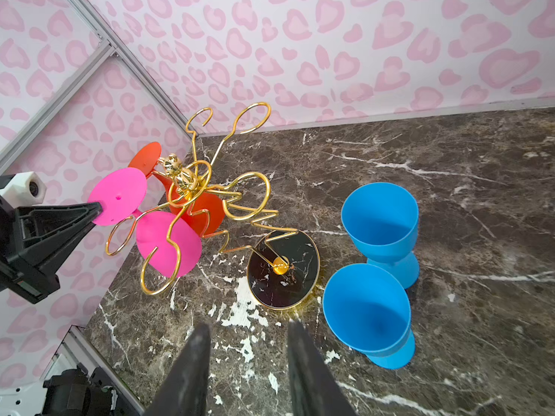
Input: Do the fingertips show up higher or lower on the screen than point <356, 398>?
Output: Higher.
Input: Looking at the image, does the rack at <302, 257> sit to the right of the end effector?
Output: Yep
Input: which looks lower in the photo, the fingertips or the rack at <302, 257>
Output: The fingertips.
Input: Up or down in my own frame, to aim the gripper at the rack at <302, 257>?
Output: Down.
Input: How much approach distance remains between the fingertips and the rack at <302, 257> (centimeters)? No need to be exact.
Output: Approx. 32 cm.
